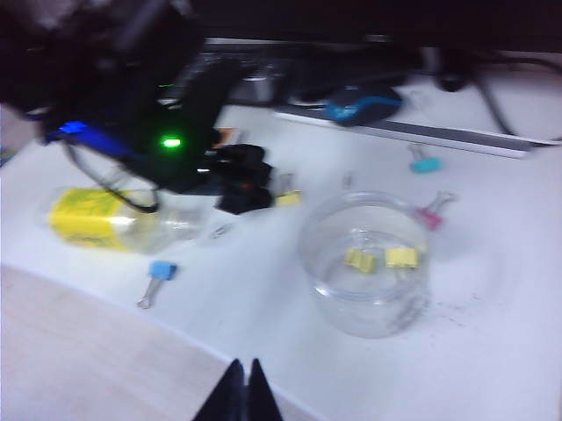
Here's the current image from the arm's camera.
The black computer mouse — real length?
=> The physical length of the black computer mouse comes to roughly 9.2 centimetres.
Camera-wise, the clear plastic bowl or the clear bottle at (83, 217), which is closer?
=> Of the clear bottle at (83, 217) and the clear plastic bowl, the one nearer the lens is the clear plastic bowl.
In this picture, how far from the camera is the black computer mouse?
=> The distance between the lens and the black computer mouse is 45.7 centimetres.
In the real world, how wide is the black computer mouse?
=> The real-world width of the black computer mouse is close to 4.1 centimetres.
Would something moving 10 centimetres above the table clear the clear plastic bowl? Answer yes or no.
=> yes
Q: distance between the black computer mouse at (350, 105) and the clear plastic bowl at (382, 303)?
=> The vector from the black computer mouse at (350, 105) to the clear plastic bowl at (382, 303) has a length of 25.6 centimetres.
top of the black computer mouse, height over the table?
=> The top of the black computer mouse is 4.3 centimetres above the table.
